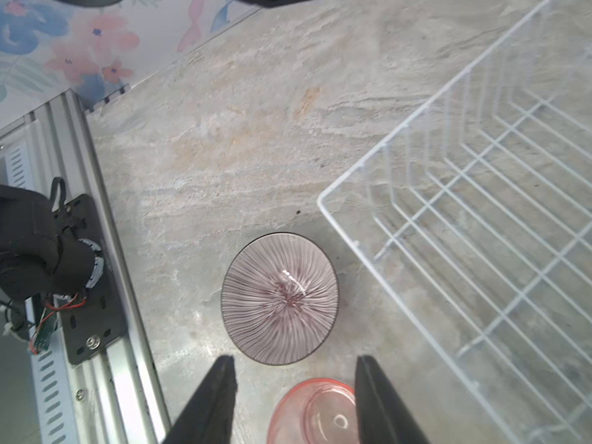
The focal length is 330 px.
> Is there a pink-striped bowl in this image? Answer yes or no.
yes
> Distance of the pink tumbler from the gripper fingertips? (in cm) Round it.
27 cm
